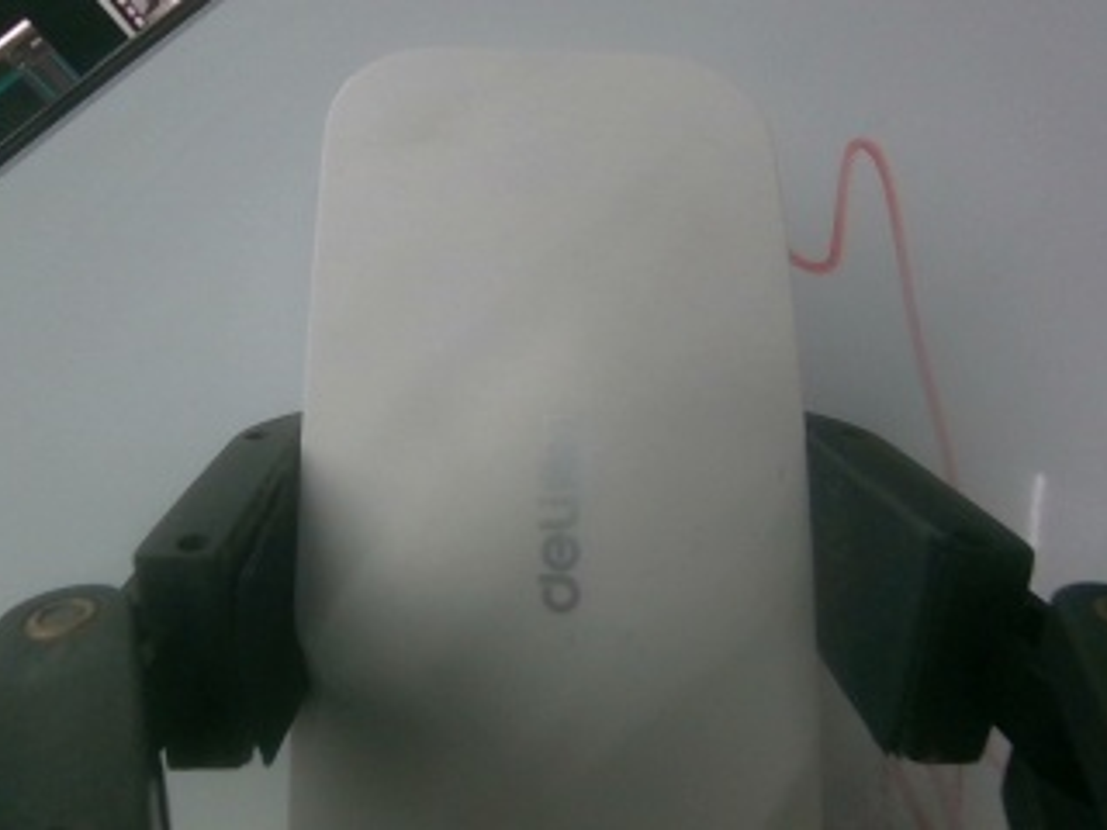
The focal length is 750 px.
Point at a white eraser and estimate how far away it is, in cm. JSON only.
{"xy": [551, 589], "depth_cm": 8.6}
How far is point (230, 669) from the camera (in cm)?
7.1
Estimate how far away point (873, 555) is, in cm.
7.7
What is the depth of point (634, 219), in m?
0.094
